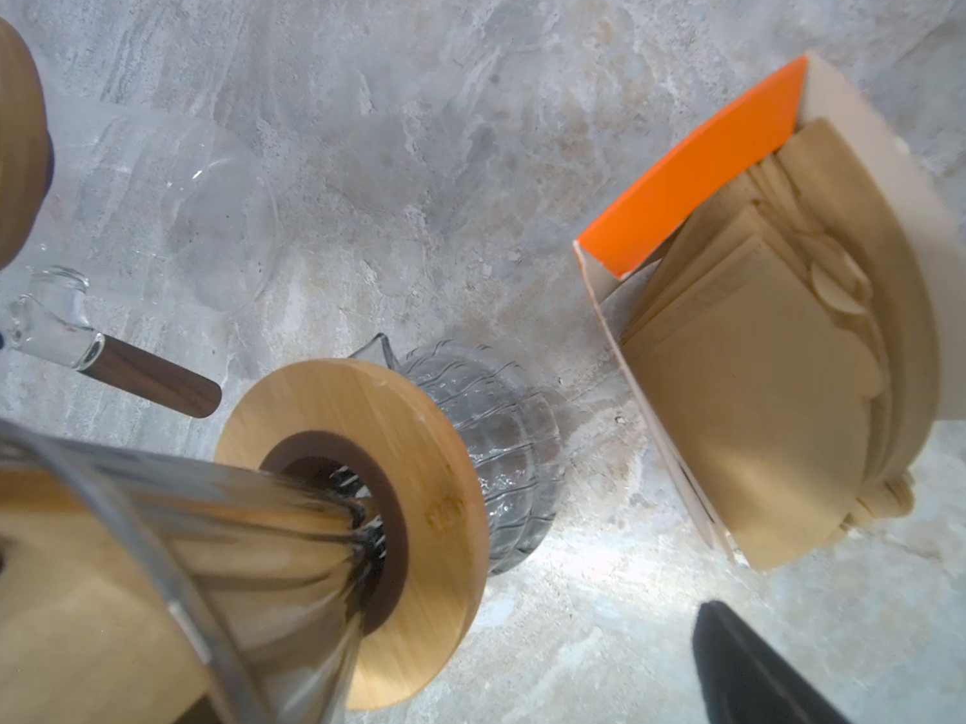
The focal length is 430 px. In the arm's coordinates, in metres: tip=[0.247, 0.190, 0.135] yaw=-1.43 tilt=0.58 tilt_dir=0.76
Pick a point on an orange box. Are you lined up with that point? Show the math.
Orange box: at (805, 94)
Going straight down, the gripper lands at: (598, 485)
Gap right in the picture ≈ 0.059 m
Gap up in the picture ≈ 0.103 m
Picture right, in the arm's axes = (cos(yaw), sin(yaw)) = (cos(-1.43), sin(-1.43)) = (0.140, -0.990)
Picture up, in the arm's axes = (-sin(yaw), cos(yaw)) = (0.990, 0.140)
Move = gap right * picture right + gap up * picture up = 0.059 * (0.140, -0.990) + 0.103 * (0.990, 0.140) = (0.110, -0.044) m
Goal = tip + move = (0.247, 0.190) + (0.110, -0.044) = (0.357, 0.146) m
Length of the move = sqrt(0.110^2 + (-0.044)^2) = 0.118 m
Lined up (within 0.02 m)? 0.118 >= 0.02, so no
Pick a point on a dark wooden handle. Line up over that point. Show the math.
Dark wooden handle: at (126, 368)
Going straight down, the gripper lands at: (598, 485)
Gap right in the picture ≈ -0.220 m
Gap up in the picture ≈ 0.055 m
Picture right, in the arm's axes = (cos(yaw), sin(yaw)) = (cos(-1.43), sin(-1.43)) = (0.140, -0.990)
Picture up, in the arm's axes = (-sin(yaw), cos(yaw)) = (0.990, 0.140)
Move = gap right * picture right + gap up * picture up = -0.220 * (0.140, -0.990) + 0.055 * (0.990, 0.140) = (0.024, 0.226) m
Goal = tip + move = (0.247, 0.190) + (0.024, 0.226) = (0.271, 0.416) m
Length of the move = sqrt(0.024^2 + 0.226^2) = 0.227 m
Lined up before the move (within 0.02 m)? 0.227 >= 0.02, so no
